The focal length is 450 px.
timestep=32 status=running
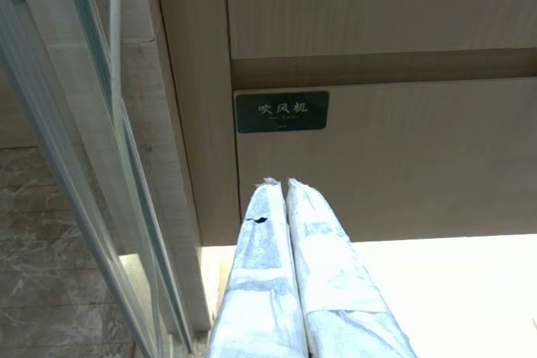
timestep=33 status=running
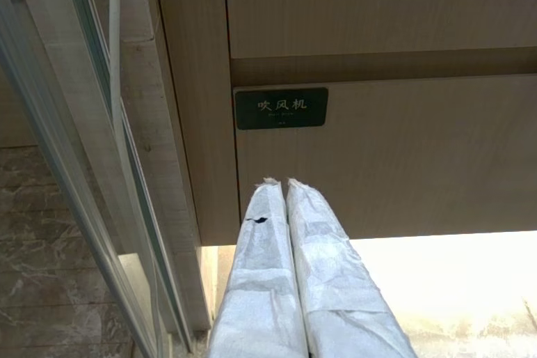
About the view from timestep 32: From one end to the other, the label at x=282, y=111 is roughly 10.1 centimeters.
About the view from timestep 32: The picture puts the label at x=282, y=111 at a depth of 49.1 centimeters.
